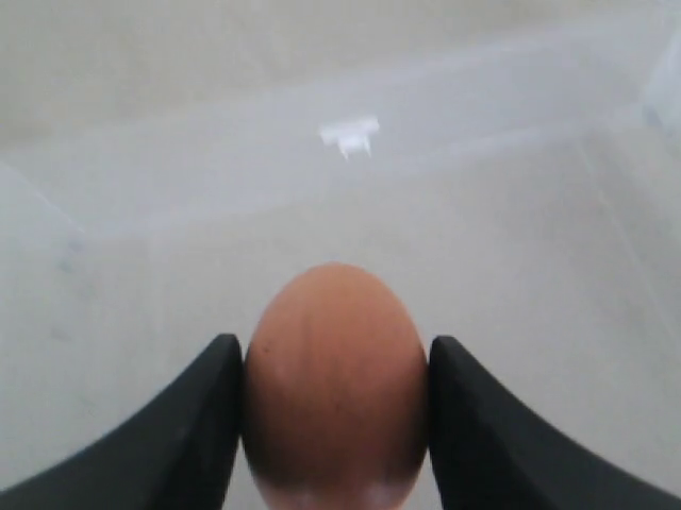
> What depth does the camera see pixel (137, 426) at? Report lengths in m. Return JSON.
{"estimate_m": 0.080}
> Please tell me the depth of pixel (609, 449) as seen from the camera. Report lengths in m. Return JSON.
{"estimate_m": 0.203}
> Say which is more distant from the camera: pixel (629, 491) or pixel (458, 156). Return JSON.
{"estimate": "pixel (458, 156)"}
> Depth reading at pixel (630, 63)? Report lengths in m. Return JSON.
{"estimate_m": 0.290}
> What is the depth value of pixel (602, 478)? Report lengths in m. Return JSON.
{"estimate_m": 0.067}
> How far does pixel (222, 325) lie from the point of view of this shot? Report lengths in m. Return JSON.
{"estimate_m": 0.245}
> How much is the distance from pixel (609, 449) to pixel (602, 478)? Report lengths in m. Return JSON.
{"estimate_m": 0.162}
